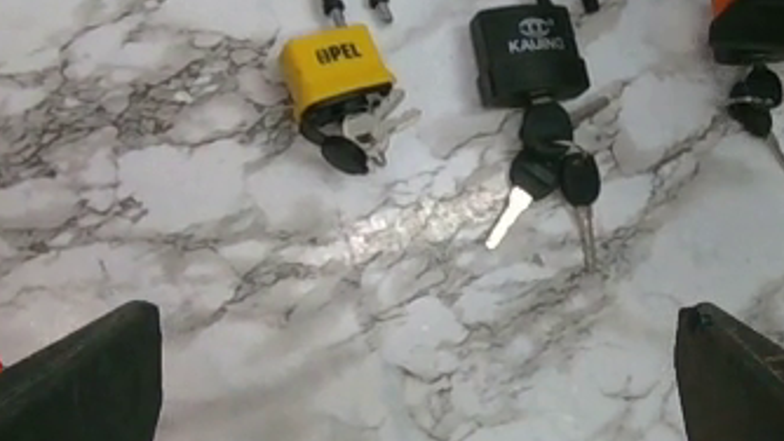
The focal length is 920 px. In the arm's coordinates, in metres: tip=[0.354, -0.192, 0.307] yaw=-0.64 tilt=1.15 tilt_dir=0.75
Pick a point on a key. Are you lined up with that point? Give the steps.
Key: pixel (534, 177)
Spot straight below the gripper: (213, 396)
Gap right in the picture ≈ 0.156 m
Gap up in the picture ≈ 0.115 m
Picture right, in the arm's axes = (cos(yaw), sin(yaw)) = (cos(-0.64), sin(-0.64)) = (0.802, -0.597)
Picture up, in the arm's axes = (-sin(yaw), cos(yaw)) = (0.597, 0.802)
Move = gap right * picture right + gap up * picture up = 0.156 * (0.802, -0.597) + 0.115 * (0.597, 0.802) = (0.194, -0.001) m
Target = tip + move = (0.354, -0.192) + (0.194, -0.001) = (0.548, -0.193) m
Distance to move = sqrt(0.194^2 + (-0.001)^2) = 0.194 m
Lined up (within 0.02 m)? 0.194 >= 0.02, so no
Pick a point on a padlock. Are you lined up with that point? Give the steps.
Padlock: pixel (529, 59)
Spot straight below the gripper: (213, 396)
Gap right in the picture ≈ 0.144 m
Gap up in the picture ≈ 0.170 m
Picture right, in the arm's axes = (cos(yaw), sin(yaw)) = (cos(-0.64), sin(-0.64)) = (0.802, -0.597)
Picture up, in the arm's axes = (-sin(yaw), cos(yaw)) = (0.597, 0.802)
Move = gap right * picture right + gap up * picture up = 0.144 * (0.802, -0.597) + 0.170 * (0.597, 0.802) = (0.217, 0.050) m
Target = tip + move = (0.354, -0.192) + (0.217, 0.050) = (0.571, -0.142) m
Distance to move = sqrt(0.217^2 + 0.050^2) = 0.223 m
Lined up (within 0.02 m)? 0.223 >= 0.02, so no
